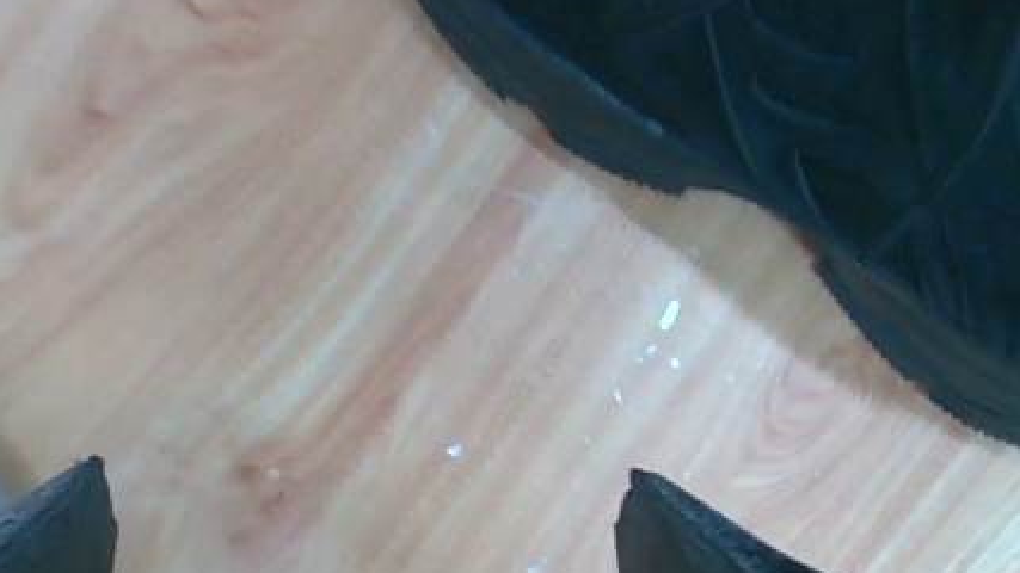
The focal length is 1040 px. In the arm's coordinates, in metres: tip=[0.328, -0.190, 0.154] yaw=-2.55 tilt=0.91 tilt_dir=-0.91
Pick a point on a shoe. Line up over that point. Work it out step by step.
Shoe: at (858, 5)
Going straight down, the gripper lands at: (406, 437)
Offset right in the picture ~ 0.092 m
Offset up in the picture ~ 0.091 m
Picture right, in the arm's axes = (cos(yaw), sin(yaw)) = (cos(-2.55), sin(-2.55)) = (-0.830, -0.558)
Picture up, in the arm's axes = (-sin(yaw), cos(yaw)) = (0.558, -0.830)
Move = offset right * picture right + offset up * picture up = 0.092 * (-0.830, -0.558) + 0.091 * (0.558, -0.830) = (-0.026, -0.127) m
Target = tip + move = (0.328, -0.190) + (-0.026, -0.127) = (0.302, -0.317) m
Length of the move = sqrt((-0.026)**2 + (-0.127)**2) = 0.130 m
Lined up before the move (within 0.02 m)? 0.130 >= 0.02, so no
